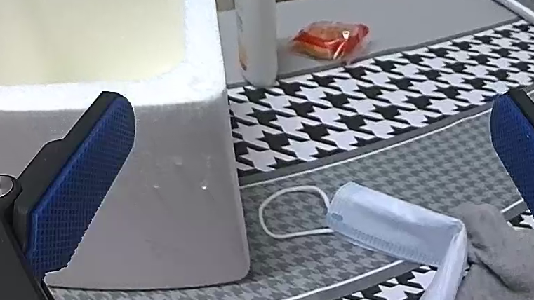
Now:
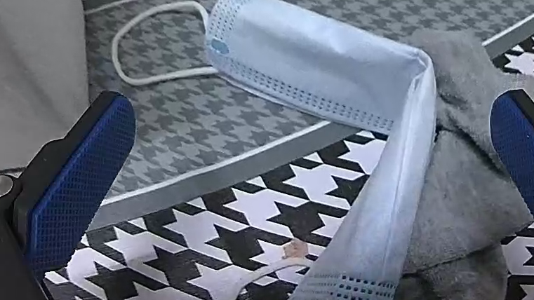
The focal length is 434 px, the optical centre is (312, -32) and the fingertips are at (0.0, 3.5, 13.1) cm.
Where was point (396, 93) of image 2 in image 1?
[443, 244]
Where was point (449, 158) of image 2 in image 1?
[475, 279]
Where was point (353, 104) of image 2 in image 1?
[418, 250]
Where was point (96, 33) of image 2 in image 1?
[245, 203]
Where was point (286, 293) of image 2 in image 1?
out of view
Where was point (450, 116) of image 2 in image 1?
[477, 255]
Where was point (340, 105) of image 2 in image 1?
[410, 251]
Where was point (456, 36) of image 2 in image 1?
[484, 207]
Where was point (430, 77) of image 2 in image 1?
[463, 235]
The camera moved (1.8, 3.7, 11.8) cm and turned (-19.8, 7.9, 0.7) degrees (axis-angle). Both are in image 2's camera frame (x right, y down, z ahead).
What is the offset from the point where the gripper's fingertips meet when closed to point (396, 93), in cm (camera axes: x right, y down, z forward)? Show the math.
In image 1: (443, 244)
Lens distortion: too large to triangulate
Depth ~ 14.9 cm
Right of the camera ~ 3.0 cm
Down from the camera ~ 4.5 cm
Offset = (right, down, depth) - fingertips = (3.0, 4.5, 14.9) - (0.0, 3.5, 13.1) = (3.0, 1.0, 1.8) cm
Between the fingers? maybe
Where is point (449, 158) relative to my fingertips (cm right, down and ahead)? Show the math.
In image 1: (475, 279)
Lens distortion: too large to triangulate
Depth ~ 14.8 cm
Right of the camera ~ 5.2 cm
Down from the camera ~ 7.3 cm
Offset = (right, down, depth) - fingertips = (5.2, 7.3, 14.8) - (0.0, 3.5, 13.1) = (5.2, 3.8, 1.7) cm
Between the fingers? no
